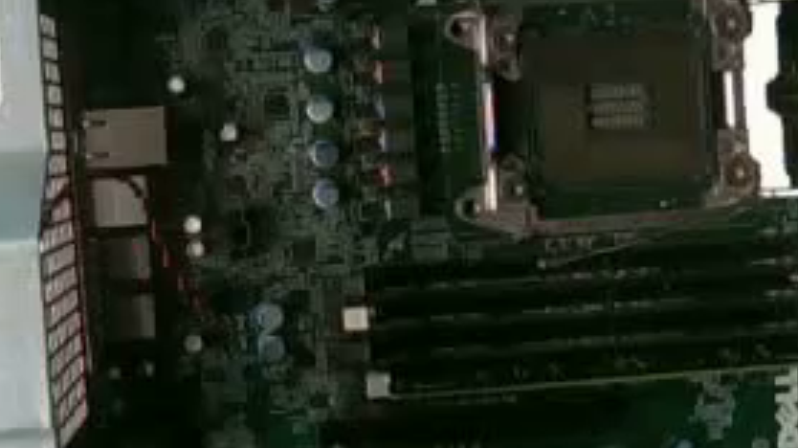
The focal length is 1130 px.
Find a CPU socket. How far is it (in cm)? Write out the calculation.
Position in the image: (607, 93)
Edge pixels: (482, 117), (742, 96)
Apparent size = √((742 - 482)² + (117 - 96)²) = 261 px
Real size ≈ 8.1 cm
Distance from the camera = focal length · real size / apparent size = 1130 · 8.1 / 261 = 35.1 cm
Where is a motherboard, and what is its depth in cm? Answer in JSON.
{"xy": [598, 208], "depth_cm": 35.3}
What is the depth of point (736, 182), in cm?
35.1
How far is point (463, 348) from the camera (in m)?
0.35
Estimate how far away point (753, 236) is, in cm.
35.5
